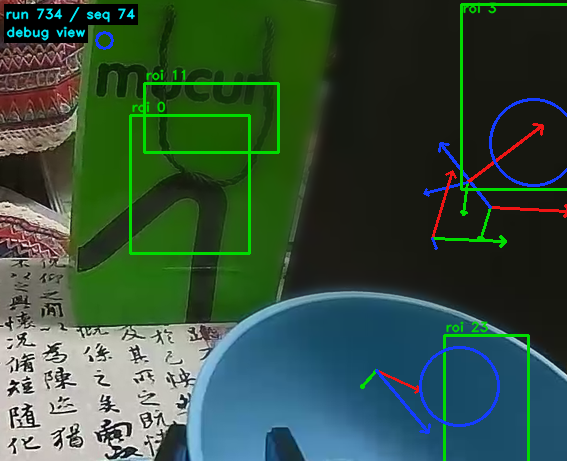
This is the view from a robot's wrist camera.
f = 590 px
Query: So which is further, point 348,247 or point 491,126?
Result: point 348,247
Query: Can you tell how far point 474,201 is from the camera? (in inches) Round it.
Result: about 17 inches
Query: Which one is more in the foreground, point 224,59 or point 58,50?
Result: point 224,59
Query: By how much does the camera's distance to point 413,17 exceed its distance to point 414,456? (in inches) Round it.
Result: about 7 inches
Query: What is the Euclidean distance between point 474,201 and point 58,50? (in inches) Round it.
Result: about 29 inches
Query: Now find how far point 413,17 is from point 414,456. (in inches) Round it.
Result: about 12 inches
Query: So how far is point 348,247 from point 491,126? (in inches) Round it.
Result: about 6 inches
